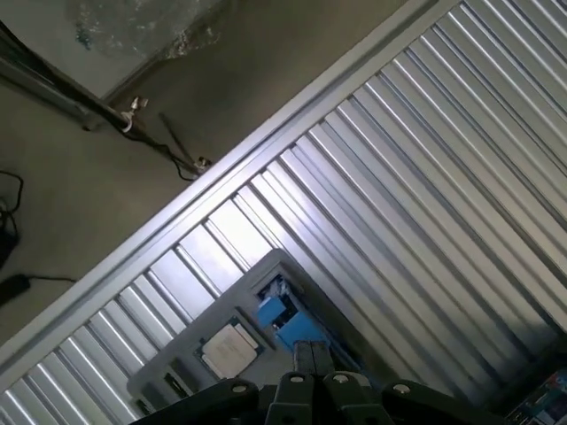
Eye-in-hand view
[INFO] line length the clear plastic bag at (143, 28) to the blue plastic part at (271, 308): 115.4 centimeters
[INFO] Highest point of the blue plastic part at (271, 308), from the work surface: 16.5 centimeters
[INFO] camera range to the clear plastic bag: 106.4 centimeters
